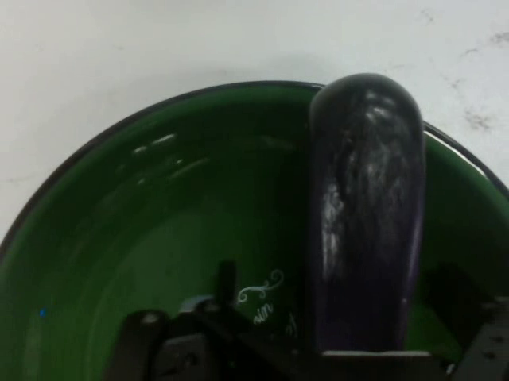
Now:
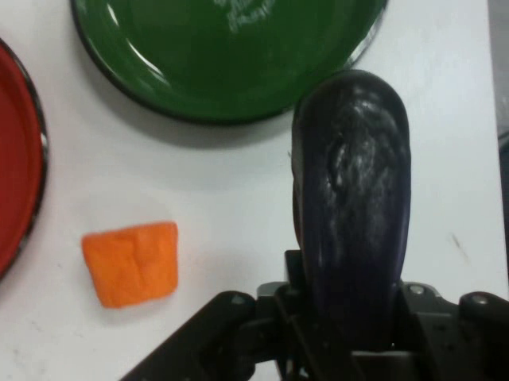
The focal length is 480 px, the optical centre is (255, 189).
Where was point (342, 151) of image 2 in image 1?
moved
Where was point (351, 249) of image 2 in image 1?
moved
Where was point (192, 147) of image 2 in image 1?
out of view
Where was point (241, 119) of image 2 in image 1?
out of view
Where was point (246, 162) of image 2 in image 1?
out of view
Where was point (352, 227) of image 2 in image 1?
moved
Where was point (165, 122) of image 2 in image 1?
out of view
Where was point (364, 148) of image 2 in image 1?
moved
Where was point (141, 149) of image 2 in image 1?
out of view
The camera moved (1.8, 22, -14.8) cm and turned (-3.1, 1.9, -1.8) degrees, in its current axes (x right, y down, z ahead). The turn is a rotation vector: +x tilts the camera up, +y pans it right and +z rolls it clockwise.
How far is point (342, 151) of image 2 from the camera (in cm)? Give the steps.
Same point in image 1: it moved, so can't triangulate
Depth by eye: about 13.0 cm
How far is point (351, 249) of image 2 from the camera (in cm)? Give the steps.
Same point in image 1: it moved, so can't triangulate
Depth by eye: about 13.3 cm
